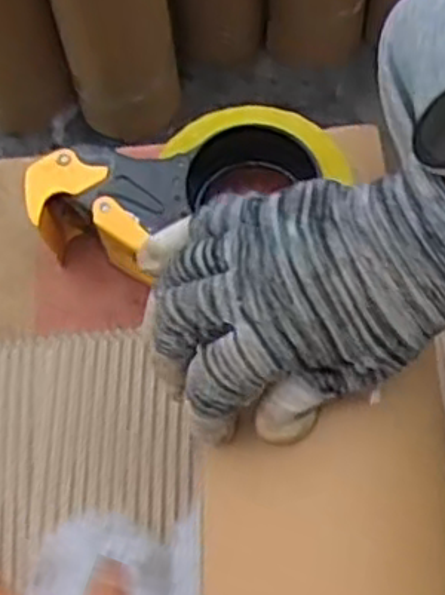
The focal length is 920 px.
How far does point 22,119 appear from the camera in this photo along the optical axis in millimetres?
802

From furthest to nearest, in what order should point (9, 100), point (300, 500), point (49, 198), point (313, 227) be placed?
point (9, 100), point (49, 198), point (300, 500), point (313, 227)

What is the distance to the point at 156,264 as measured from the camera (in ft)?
1.252

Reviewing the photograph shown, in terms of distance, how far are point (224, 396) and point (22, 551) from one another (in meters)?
0.143

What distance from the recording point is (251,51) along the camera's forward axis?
0.852 metres

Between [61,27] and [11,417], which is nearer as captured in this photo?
[11,417]

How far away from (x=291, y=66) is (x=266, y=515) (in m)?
0.592

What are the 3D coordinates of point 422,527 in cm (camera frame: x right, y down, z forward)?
(8.1, 9.3, 37.9)

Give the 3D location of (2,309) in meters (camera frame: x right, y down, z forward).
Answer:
(-0.126, 0.006, 0.536)

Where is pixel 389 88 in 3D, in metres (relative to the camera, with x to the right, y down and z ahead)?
(0.093, -0.117, 0.503)

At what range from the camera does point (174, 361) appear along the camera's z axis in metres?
0.345

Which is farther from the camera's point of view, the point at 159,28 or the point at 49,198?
the point at 159,28

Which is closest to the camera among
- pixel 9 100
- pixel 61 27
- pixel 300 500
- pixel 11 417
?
pixel 300 500

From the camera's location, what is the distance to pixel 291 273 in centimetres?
31.8

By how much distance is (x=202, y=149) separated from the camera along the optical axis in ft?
1.670

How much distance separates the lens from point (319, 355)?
1.047ft

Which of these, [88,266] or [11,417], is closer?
[11,417]

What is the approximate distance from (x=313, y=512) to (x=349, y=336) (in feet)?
0.279

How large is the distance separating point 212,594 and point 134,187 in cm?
22.8

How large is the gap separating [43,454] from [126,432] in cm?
3.9

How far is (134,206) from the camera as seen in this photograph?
489mm

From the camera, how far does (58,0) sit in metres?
0.668

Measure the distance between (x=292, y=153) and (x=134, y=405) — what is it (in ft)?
0.556
